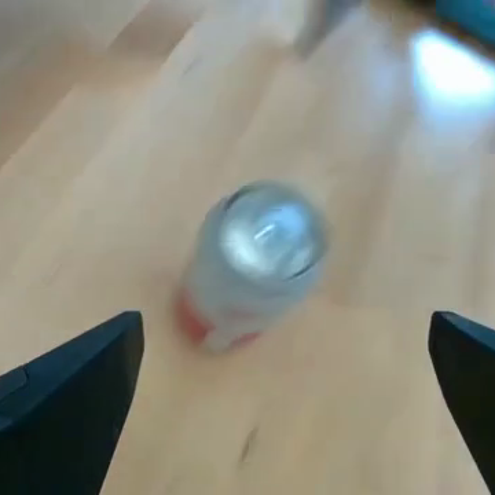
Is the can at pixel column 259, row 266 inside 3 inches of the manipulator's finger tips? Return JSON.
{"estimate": false}
